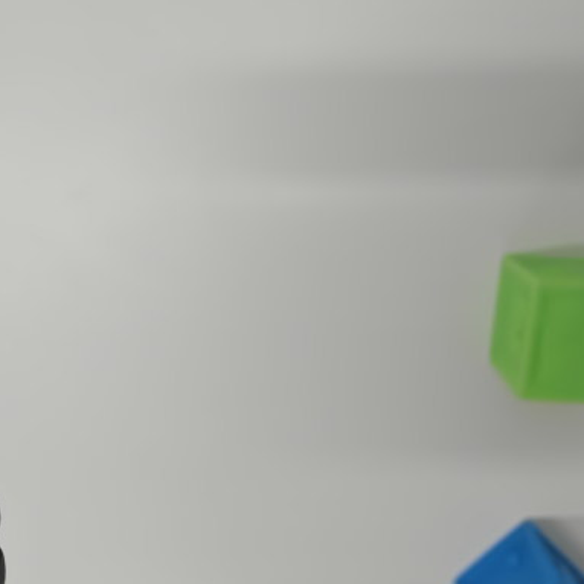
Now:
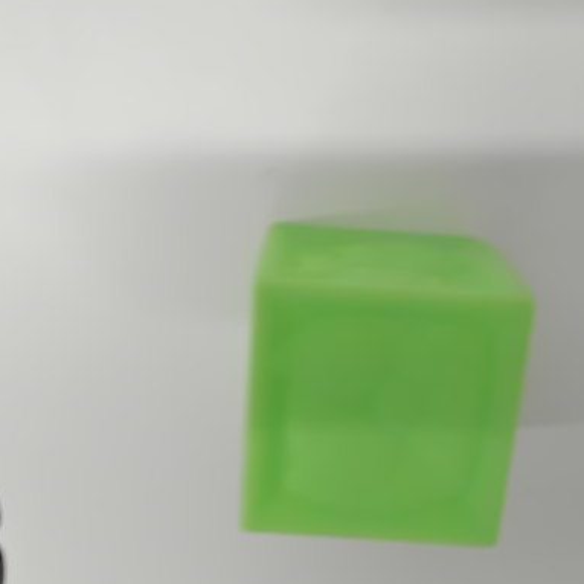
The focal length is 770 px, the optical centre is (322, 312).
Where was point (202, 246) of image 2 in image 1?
[469, 266]
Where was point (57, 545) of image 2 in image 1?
[379, 431]
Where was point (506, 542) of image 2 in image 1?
out of view
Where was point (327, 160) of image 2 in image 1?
[536, 222]
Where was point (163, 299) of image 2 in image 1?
[447, 295]
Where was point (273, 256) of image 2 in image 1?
[527, 270]
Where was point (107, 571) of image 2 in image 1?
[406, 446]
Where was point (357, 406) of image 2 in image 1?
[577, 337]
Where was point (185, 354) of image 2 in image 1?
[456, 324]
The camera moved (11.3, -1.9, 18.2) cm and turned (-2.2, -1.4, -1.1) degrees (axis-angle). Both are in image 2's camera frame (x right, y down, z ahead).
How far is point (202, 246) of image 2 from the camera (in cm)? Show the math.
In image 1: (469, 266)
Lens distortion: small
Without the rotation = (469, 266) rotated by (2.2, 1.4, 1.1) degrees = (490, 239)
Parallax in x = 490 - 202 = 288 px
Pixels from centre = 490 - 322 = 168 px
Depth = (focal length × move right - pixels from centre × move ahead) / parallax = (770 × 11.3 - 168 × 18.2) / 288 = (8701 - 3057.6) / 288 = 5643.4 / 288 = 19.6 cm
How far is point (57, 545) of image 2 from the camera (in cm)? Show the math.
In image 1: (379, 431)
Lens distortion: small
Without the rotation = (379, 431) rotated by (2.2, 1.4, 1.1) degrees = (396, 402)
Parallax in x = 396 - 57 = 339 px
Pixels from centre = 396 - 322 = 74 px
Depth = (focal length × move right - pixels from centre × move ahead) / parallax = (770 × 11.3 - 74 × 18.2) / 339 = (8701 - 1346.8) / 339 = 7354.2 / 339 = 21.7 cm
